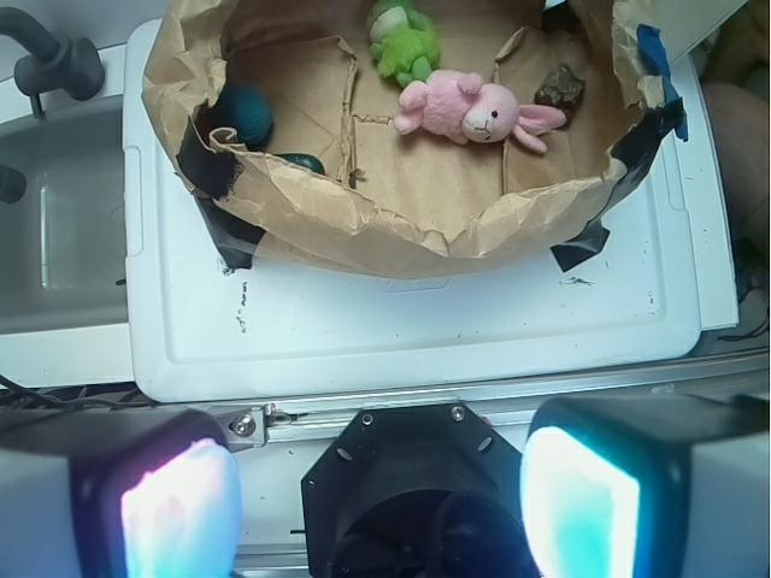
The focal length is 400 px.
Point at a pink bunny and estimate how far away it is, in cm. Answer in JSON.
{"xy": [472, 110], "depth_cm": 24.3}
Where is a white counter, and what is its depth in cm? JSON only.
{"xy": [398, 325], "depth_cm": 27.5}
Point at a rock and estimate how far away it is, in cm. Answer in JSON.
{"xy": [561, 86], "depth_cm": 25.6}
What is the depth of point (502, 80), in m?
0.277
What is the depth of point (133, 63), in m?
0.296
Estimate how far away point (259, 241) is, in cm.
20.7
